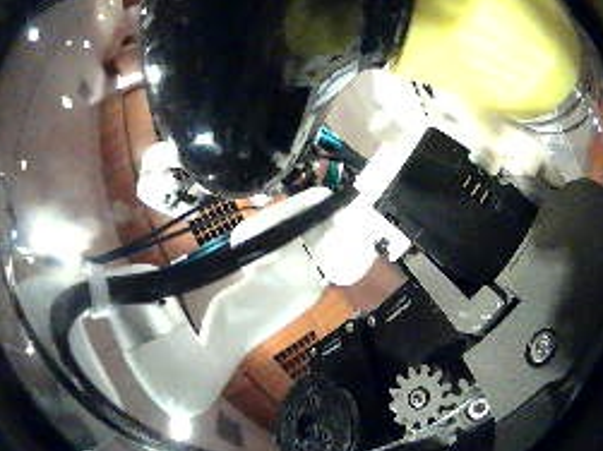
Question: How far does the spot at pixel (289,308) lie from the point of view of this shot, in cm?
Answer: 24.3

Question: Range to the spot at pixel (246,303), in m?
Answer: 0.237

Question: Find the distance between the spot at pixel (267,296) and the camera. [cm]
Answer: 24.1

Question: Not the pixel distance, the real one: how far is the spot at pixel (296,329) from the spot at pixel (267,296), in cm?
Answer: 309.8

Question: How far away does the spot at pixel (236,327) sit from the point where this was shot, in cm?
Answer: 22.5

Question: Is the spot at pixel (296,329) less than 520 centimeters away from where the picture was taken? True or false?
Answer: true

